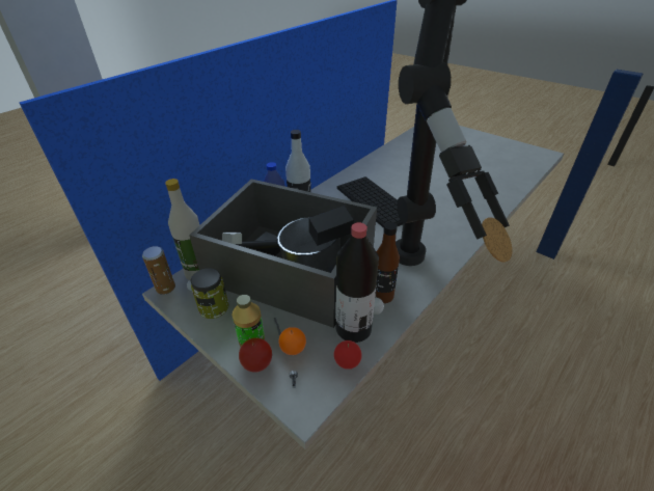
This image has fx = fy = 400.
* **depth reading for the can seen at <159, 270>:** 102 centimeters.
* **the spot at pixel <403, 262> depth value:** 116 centimeters.
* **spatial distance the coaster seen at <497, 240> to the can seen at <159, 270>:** 80 centimeters.
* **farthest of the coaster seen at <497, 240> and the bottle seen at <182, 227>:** The bottle.
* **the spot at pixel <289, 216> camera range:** 123 centimeters.
